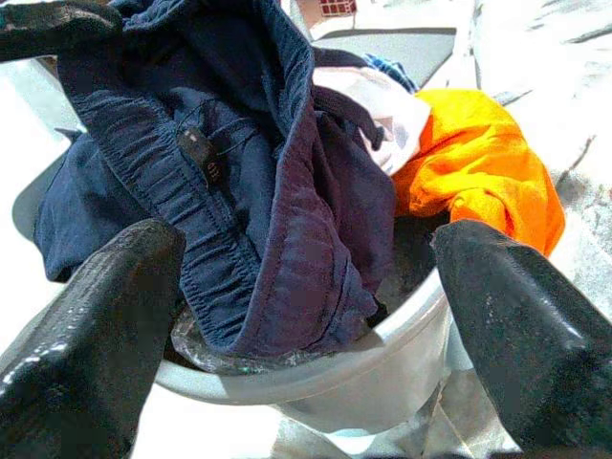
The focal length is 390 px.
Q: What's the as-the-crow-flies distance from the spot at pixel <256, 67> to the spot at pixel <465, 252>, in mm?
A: 175 mm
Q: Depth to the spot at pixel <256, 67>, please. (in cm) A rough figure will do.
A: 22 cm
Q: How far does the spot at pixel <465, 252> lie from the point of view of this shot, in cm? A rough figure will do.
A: 9 cm
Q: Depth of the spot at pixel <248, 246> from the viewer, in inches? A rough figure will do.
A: 8 in
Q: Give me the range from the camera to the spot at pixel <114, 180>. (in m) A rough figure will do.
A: 0.24 m
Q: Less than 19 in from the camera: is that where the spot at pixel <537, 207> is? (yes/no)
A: Yes
